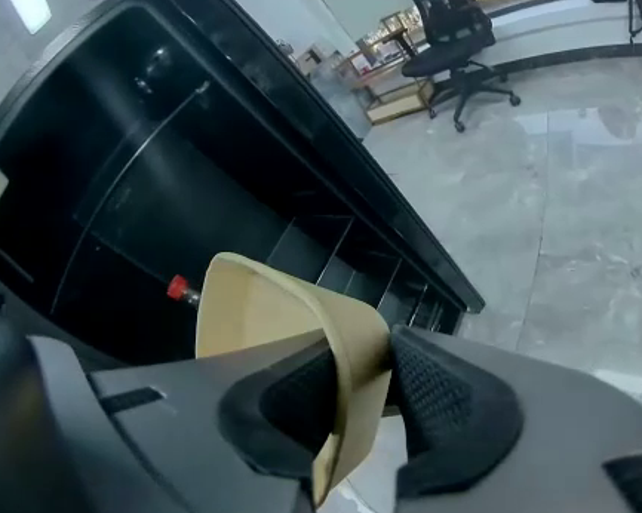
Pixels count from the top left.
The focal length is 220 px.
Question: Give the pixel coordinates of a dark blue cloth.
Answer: No dark blue cloth in this image

